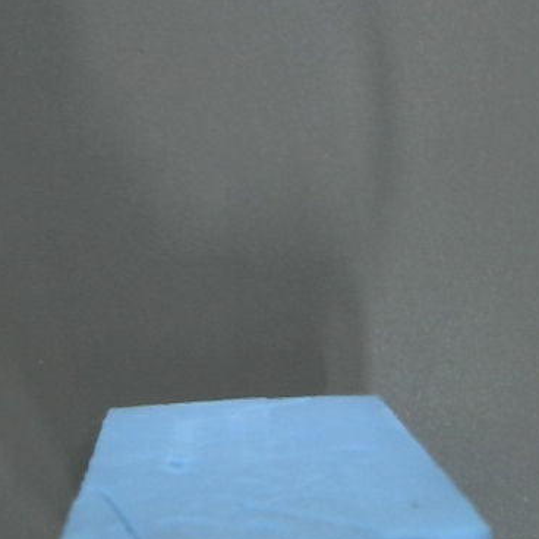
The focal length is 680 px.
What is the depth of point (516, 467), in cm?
18.2
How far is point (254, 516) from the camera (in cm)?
11.3
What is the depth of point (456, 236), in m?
0.179
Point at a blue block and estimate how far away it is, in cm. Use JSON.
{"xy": [293, 472], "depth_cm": 12.8}
